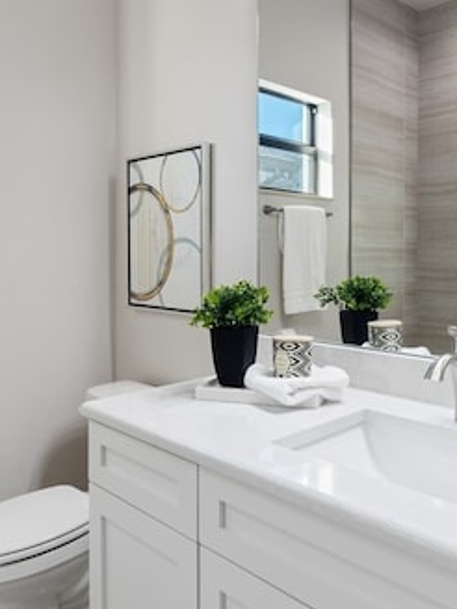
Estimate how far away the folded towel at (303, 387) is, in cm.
128.2
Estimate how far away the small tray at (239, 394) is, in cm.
135.5
